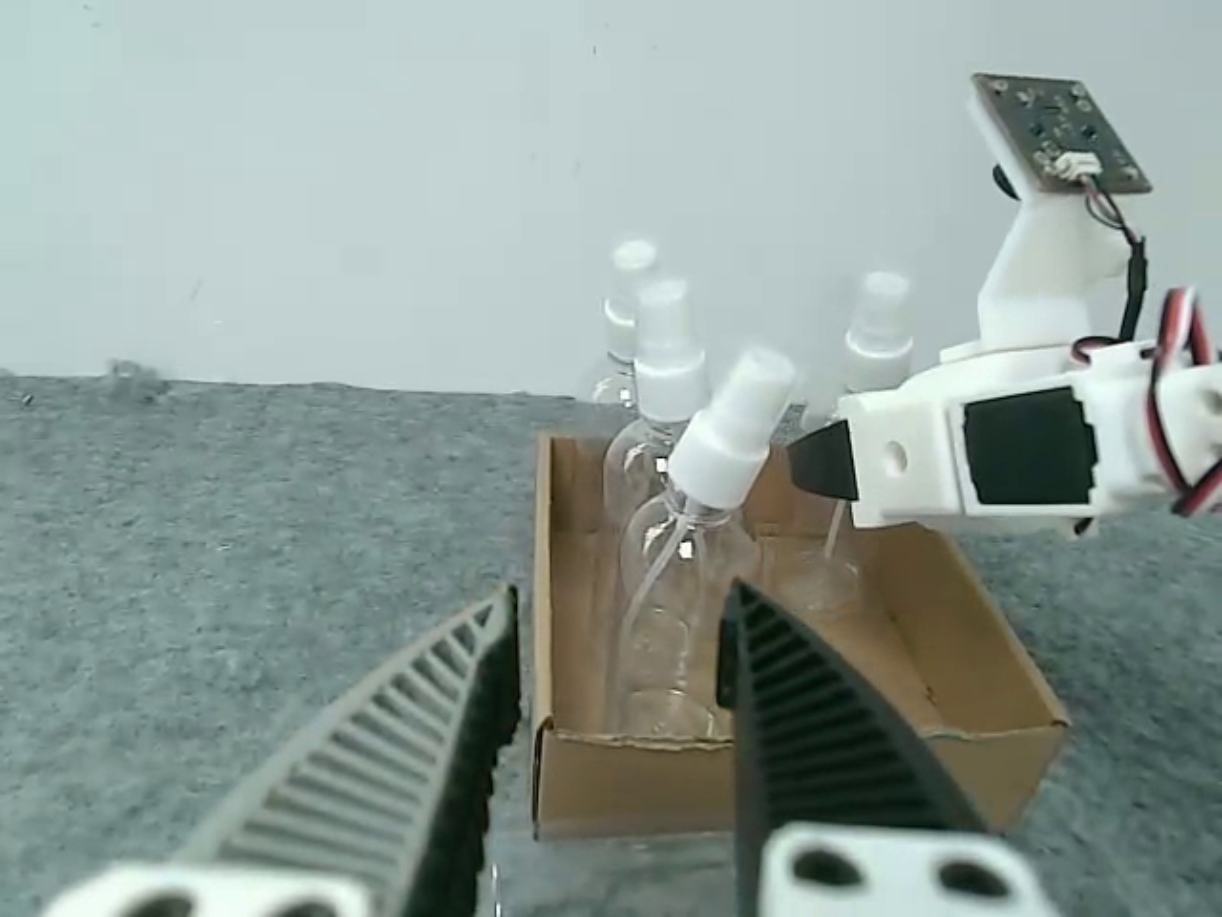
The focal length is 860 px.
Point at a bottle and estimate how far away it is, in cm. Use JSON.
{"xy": [673, 377], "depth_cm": 26.2}
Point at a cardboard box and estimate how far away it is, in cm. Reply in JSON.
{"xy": [930, 639], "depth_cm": 33.9}
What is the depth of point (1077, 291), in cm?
23.3
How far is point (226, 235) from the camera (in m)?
0.462
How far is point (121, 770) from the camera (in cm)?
28.9
